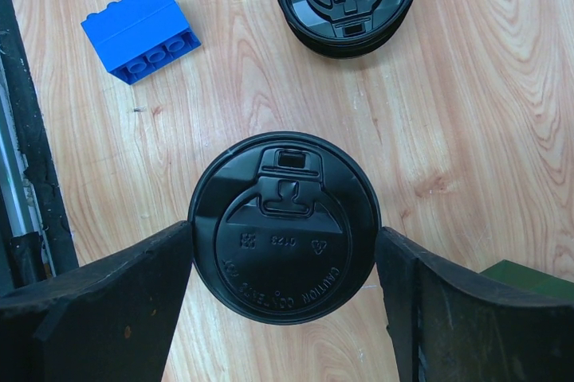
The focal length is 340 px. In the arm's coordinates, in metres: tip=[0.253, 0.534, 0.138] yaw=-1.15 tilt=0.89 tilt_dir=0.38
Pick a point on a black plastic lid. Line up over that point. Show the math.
Black plastic lid: pixel (285, 212)
Going straight down, the gripper lands at: (283, 230)
Offset right in the picture ≈ 0.001 m
Offset up in the picture ≈ 0.009 m
Picture right, in the arm's axes = (cos(yaw), sin(yaw)) = (cos(-1.15), sin(-1.15)) = (0.408, -0.913)
Picture up, in the arm's axes = (-sin(yaw), cos(yaw)) = (0.913, 0.408)
Move = offset right × picture right + offset up × picture up = 0.001 × (0.408, -0.913) + 0.009 × (0.913, 0.408) = (0.009, 0.003) m
New position = tip + move = (0.253, 0.534) + (0.009, 0.003) = (0.262, 0.537) m
Length of the move = √(0.009² + 0.003²) = 0.009 m
Already lined up (within 0.02 m)? 0.009 < 0.02, so yes
